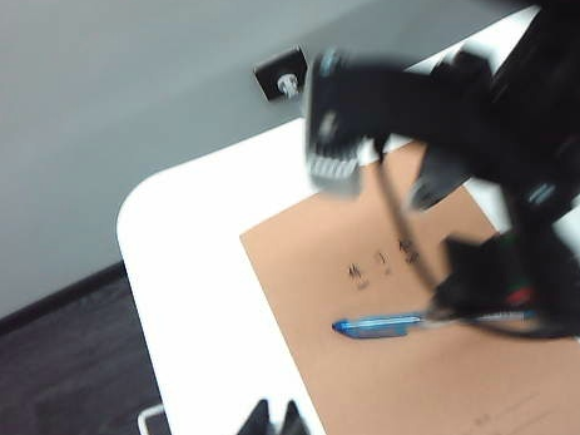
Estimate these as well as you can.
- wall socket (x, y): (281, 80)
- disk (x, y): Disk not found
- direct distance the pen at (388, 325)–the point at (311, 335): 2.3 inches
